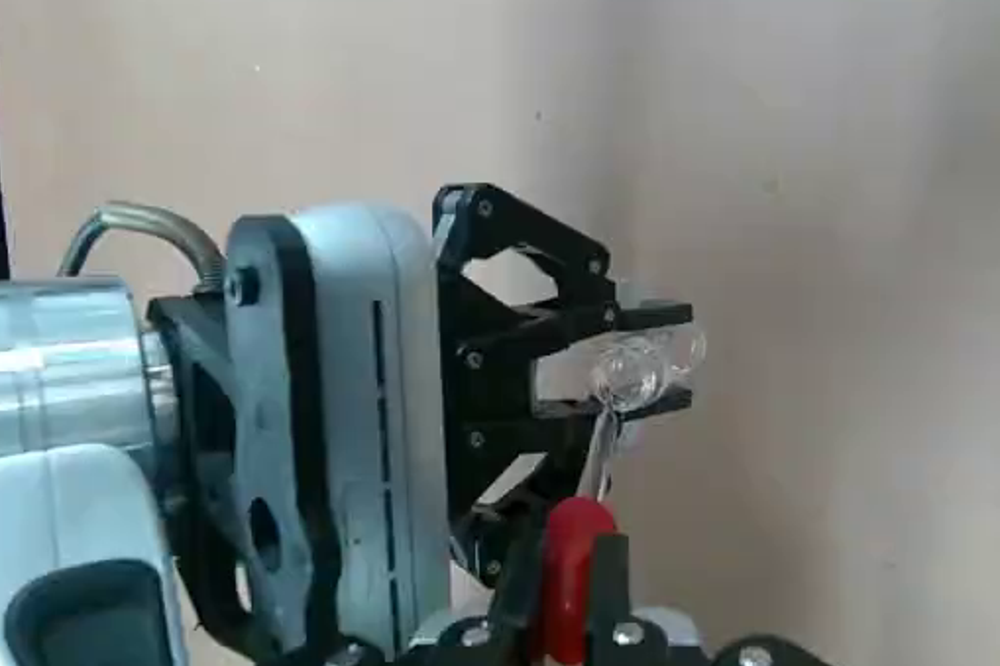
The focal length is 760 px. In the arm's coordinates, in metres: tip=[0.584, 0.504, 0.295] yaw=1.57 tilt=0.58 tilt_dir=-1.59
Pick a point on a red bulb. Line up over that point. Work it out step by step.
Red bulb: pixel (568, 560)
Spot straight below the gripper: (906, 357)
Gap right in the picture ~ 0.007 m, ignoring height (the point only appears left of the landing spot because of the viewpoint)
Gap up in the picture ~ 0.008 m, ignoring height (the point only appears below the landing spot because of the viewpoint)
Picture right, in the arm's axes = (cos(yaw), sin(yaw)) = (cos(1.57), sin(1.57)) = (0.001, 1.000)
Picture up, in the arm's axes = (-sin(yaw), cos(yaw)) = (-1.000, 0.001)
Move = gap right * picture right + gap up * picture up = 0.007 * (0.001, 1.000) + 0.008 * (-1.000, 0.001) = (-0.008, 0.007) m
Target = tip + move = (0.584, 0.504) + (-0.008, 0.007) = (0.576, 0.511) m
Length of the move = sqrt((-0.008)**2 + 0.007**2) = 0.011 m
Lined up before the move (within 0.02 m)? 0.011 < 0.02, so yes
